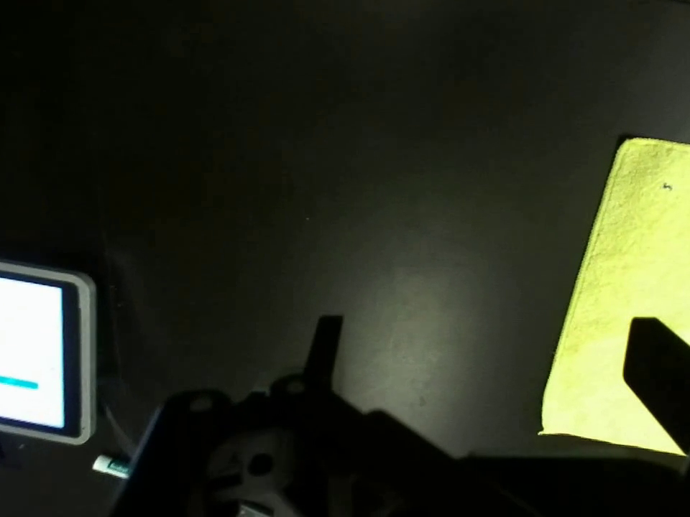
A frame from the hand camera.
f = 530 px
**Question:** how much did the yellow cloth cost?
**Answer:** i can't tell its price from a photo.

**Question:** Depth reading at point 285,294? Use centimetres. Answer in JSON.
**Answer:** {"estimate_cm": 53.7}

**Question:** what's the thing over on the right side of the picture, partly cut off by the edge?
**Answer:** a yellow cloth

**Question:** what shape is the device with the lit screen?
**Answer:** rectangular with rounded corners

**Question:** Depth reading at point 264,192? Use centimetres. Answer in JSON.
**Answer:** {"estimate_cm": 48.9}

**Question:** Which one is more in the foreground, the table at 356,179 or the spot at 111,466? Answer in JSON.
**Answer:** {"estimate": "table"}

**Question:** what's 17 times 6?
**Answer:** 102

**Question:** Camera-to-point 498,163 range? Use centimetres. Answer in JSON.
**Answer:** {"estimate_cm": 42.9}

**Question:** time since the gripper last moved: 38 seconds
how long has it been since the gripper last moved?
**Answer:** it's been 38 seconds since the gripper last moved.

